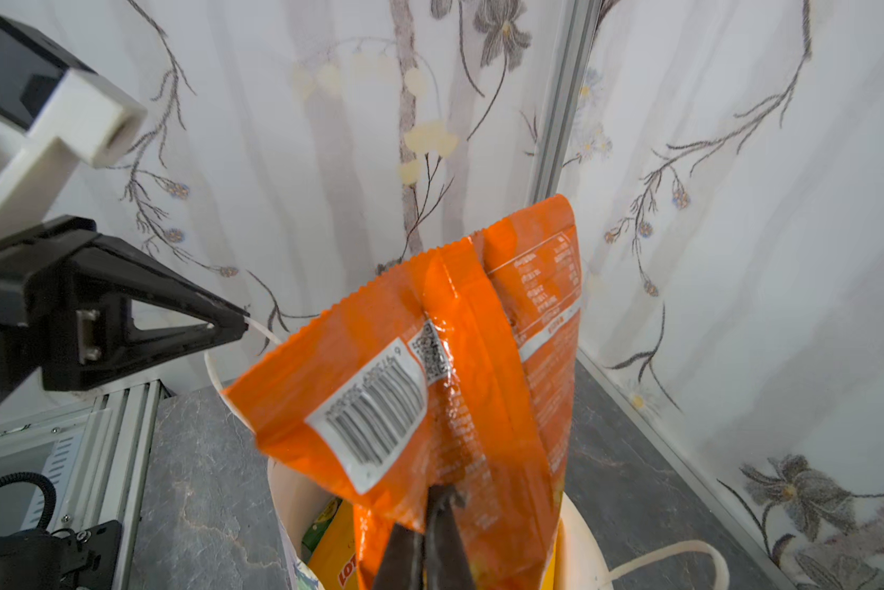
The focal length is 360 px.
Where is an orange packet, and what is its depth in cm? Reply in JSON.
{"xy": [415, 391], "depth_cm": 8.8}
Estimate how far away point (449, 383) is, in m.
0.094
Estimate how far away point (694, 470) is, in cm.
52.0
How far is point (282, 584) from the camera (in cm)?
41.7
